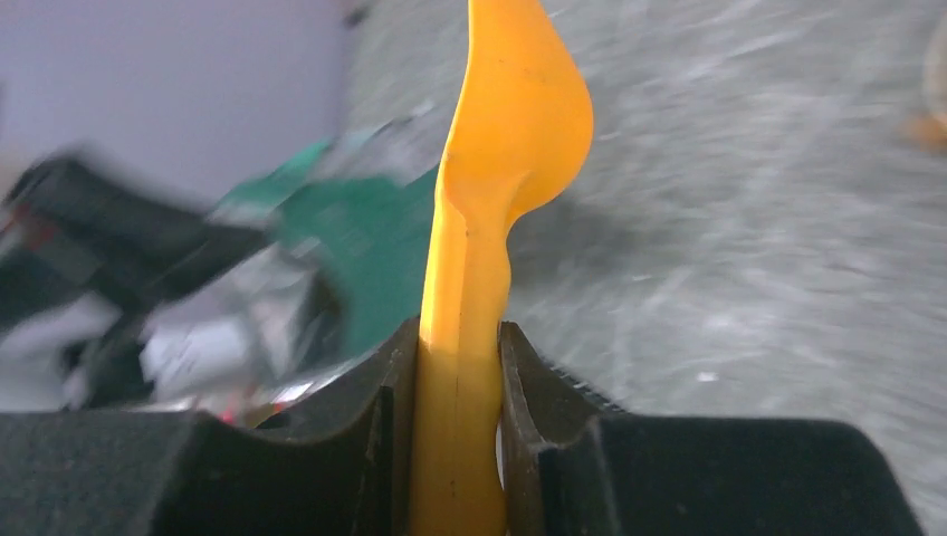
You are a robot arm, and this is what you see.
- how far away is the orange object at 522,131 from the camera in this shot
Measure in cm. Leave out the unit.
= 14.2
